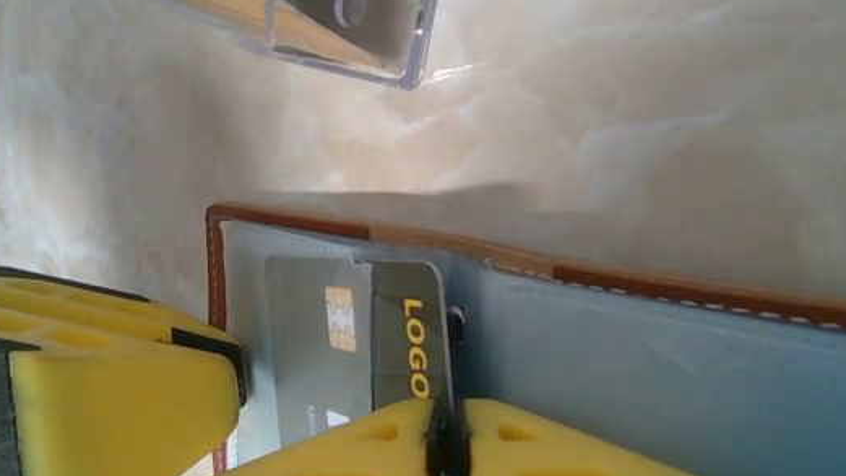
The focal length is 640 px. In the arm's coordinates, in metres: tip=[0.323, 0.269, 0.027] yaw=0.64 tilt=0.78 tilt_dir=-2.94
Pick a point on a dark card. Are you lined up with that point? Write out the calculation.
Dark card: pixel (353, 337)
Going straight down, the gripper lands at: (452, 429)
Error right in the picture ≈ -0.019 m
Error up in the picture ≈ 0.010 m
Picture right, in the arm's axes = (cos(yaw), sin(yaw)) = (cos(0.64), sin(0.64)) = (0.802, 0.597)
Picture up, in the arm's axes = (-sin(yaw), cos(yaw)) = (-0.597, 0.802)
Move = error right · picture right + error up · picture up = -0.019 · (0.802, 0.597) + 0.010 · (-0.597, 0.802) = (-0.021, -0.003) m
New position = tip + move = (0.323, 0.269) + (-0.021, -0.003) = (0.302, 0.266) m
Distance to move = √((-0.021)² + (-0.003)²) = 0.021 m
Lined up (within 0.02 m)? 0.021 ≥ 0.02, so no
